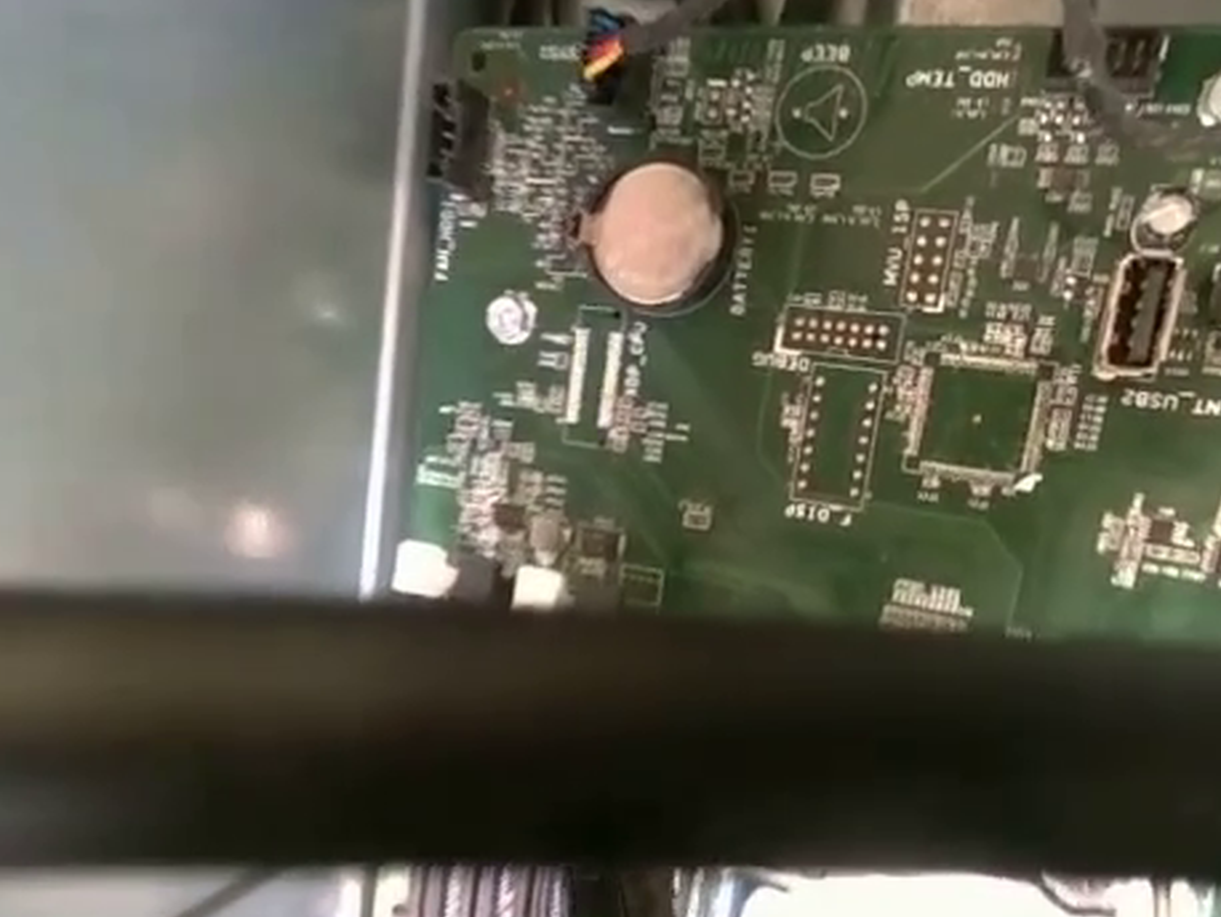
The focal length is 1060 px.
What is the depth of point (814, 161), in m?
0.148
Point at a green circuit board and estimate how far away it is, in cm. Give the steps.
Pixel: (921, 422)
Edges: (893, 625), (928, 29)
Size in pixels = √((928 - 893)² + (625 - 29)²) = 597 px
Actual size ≈ 8.2 cm
Depth = focal length · actual size / size in pixels = 1060 · 8.2 / 597 = 14.6 cm
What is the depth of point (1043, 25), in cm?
13.4
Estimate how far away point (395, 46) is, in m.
0.162
